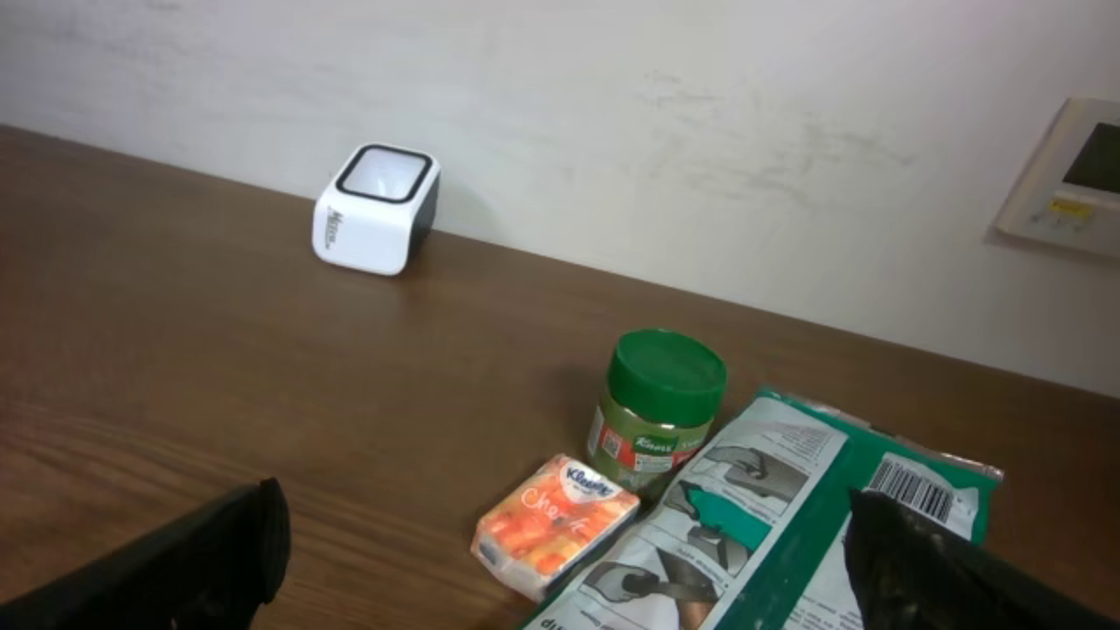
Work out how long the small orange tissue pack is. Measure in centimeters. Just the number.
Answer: 7.8
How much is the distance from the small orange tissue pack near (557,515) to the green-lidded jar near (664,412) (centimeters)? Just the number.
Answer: 7.7
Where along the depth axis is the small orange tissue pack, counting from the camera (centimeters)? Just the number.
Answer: 28.7
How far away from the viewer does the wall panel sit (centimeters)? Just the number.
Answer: 51.2
